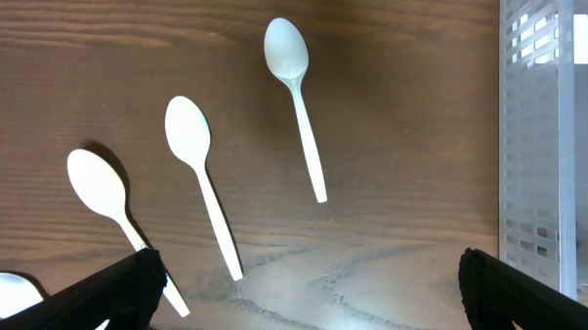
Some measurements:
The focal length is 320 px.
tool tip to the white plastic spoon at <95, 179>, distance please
About 9.9 inches.
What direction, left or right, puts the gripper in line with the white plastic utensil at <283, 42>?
Left.
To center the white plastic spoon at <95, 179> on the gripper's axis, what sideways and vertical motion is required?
7.2 inches left, 2.6 inches down.
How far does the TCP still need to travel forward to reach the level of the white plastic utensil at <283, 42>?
About 8.9 inches.
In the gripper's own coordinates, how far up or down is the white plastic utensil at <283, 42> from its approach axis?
1.5 inches up.
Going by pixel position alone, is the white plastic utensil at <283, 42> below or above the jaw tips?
Above.
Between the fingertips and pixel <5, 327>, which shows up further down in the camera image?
Pixel <5, 327>.
